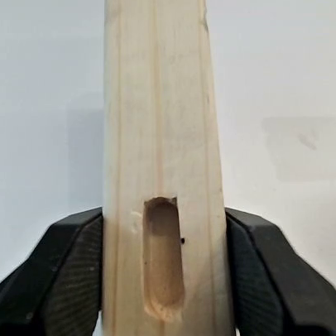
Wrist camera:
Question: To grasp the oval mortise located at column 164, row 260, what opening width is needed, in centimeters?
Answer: Maybe 1.2 cm.

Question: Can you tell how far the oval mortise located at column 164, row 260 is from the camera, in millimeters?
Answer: About 80 mm from the camera.

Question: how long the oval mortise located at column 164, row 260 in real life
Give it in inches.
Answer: Roughly 1.5 in at its longest.

